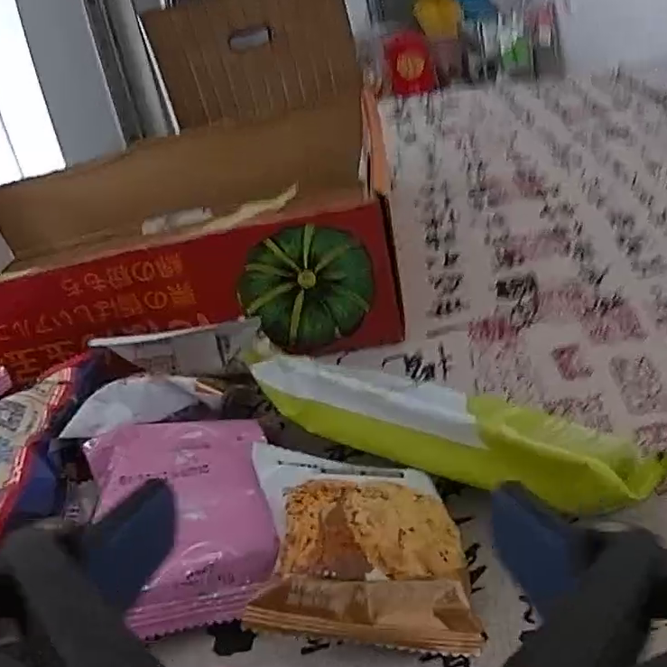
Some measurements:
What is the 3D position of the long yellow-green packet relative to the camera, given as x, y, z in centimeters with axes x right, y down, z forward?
(3.9, 2.7, 18.5)
